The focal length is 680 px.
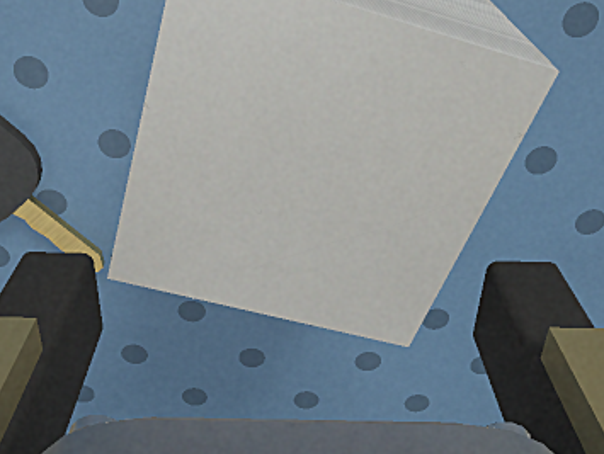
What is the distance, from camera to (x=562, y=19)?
0.133m

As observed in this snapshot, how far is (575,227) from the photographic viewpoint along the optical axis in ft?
0.528

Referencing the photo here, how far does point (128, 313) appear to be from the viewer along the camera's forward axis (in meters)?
0.172

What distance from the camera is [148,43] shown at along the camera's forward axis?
13.3cm

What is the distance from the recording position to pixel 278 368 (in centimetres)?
18.4

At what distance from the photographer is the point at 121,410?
191 millimetres

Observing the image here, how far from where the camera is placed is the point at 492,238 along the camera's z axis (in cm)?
16.2

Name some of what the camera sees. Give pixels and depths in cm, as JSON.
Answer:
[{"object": "cube", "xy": [319, 126], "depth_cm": 9.0}]
